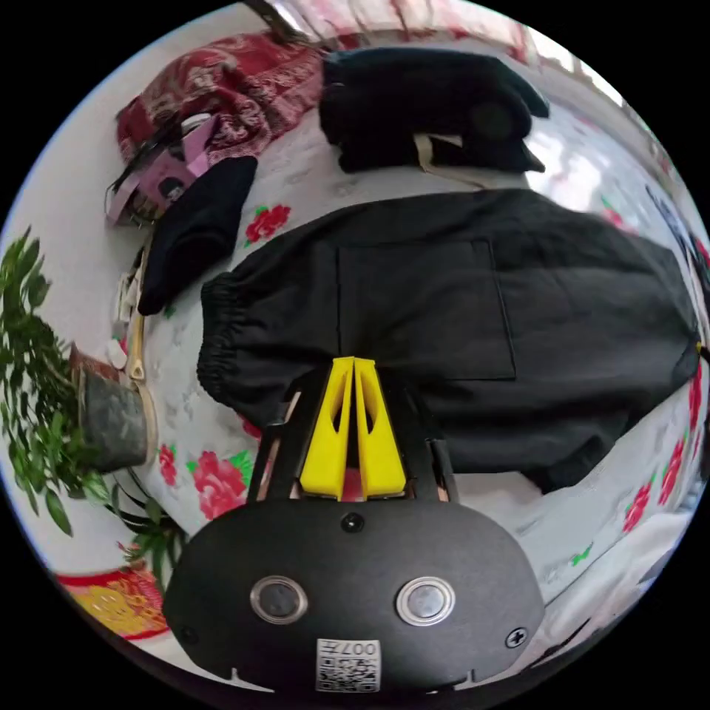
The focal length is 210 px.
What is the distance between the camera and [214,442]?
22.0 cm

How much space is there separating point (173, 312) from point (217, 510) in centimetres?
34.7

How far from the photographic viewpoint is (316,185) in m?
0.256

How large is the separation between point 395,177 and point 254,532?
0.364 meters

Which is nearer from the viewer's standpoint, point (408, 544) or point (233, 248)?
point (408, 544)

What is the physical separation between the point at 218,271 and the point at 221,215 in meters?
0.093

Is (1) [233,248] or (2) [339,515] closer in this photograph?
(2) [339,515]

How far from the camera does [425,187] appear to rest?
8.20 inches

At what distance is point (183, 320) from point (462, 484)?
1.452ft

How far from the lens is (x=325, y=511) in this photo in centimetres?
4.8

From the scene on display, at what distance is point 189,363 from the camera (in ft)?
0.830

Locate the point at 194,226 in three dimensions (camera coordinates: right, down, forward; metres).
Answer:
(-0.218, -0.179, 0.189)

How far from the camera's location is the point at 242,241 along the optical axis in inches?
10.51

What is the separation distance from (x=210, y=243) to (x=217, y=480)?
315 mm

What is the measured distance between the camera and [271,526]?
43 millimetres

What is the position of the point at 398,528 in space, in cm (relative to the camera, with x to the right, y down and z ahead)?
(1.1, 4.4, 4.4)

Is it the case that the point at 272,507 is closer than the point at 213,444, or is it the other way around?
the point at 272,507

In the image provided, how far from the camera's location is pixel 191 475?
0.224 metres

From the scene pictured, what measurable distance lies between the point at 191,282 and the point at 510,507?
1.736 ft

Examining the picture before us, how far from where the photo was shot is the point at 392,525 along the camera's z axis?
0.045 metres

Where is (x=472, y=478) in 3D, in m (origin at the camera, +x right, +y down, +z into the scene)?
(0.101, 0.102, 0.149)
